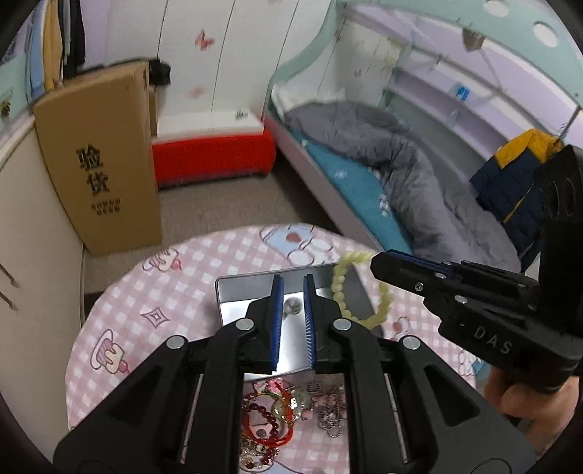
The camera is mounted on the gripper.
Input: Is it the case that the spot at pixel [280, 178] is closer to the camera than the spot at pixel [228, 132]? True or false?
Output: False
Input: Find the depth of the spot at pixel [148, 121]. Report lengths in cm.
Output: ~76.7 centimeters
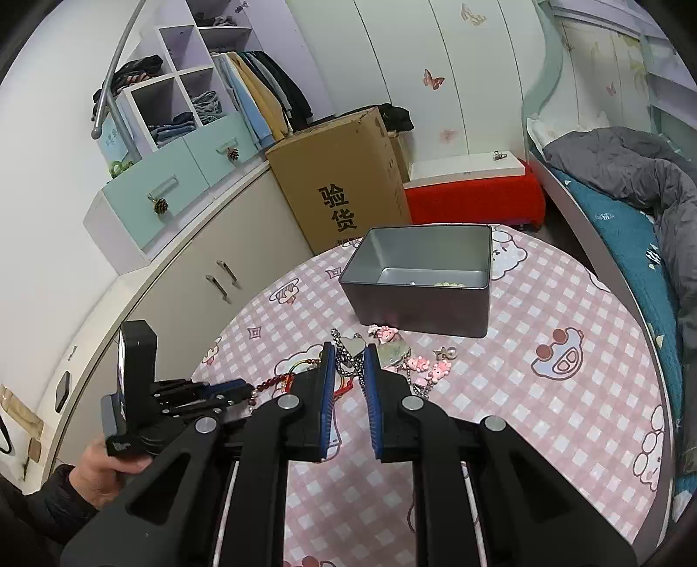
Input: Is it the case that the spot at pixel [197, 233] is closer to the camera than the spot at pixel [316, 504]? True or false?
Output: False
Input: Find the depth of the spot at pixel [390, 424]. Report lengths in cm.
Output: ~7.0 centimeters
